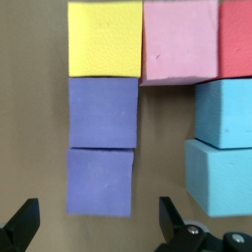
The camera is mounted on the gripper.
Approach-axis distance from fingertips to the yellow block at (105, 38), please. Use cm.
1.7
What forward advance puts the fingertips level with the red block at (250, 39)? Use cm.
1.6
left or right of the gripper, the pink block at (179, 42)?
right
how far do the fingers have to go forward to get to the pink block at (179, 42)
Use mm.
18
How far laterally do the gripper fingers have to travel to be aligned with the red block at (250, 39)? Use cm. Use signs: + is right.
+12.5
